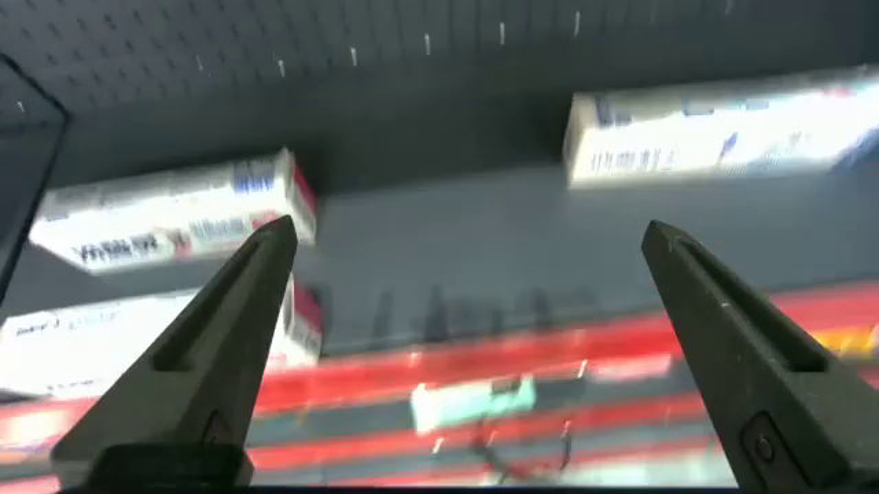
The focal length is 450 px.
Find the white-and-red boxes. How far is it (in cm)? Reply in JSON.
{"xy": [173, 218], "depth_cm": 34.7}
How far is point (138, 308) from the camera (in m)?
0.30
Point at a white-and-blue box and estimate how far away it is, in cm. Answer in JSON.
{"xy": [721, 131], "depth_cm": 31.6}
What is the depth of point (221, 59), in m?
0.46
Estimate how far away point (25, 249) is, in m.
0.42
